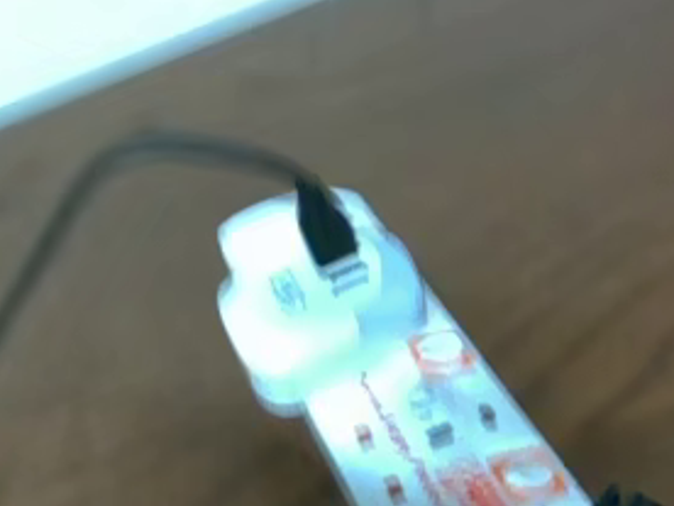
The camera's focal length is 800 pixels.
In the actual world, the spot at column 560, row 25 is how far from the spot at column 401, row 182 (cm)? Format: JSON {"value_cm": 14.4}
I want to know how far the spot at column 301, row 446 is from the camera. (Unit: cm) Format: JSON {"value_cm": 30.2}
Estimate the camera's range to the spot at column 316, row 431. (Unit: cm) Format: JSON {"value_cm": 29.1}
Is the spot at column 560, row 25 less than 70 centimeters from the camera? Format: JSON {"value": true}
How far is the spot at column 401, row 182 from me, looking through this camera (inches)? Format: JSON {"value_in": 15.7}
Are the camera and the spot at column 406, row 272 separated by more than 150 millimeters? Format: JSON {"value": true}
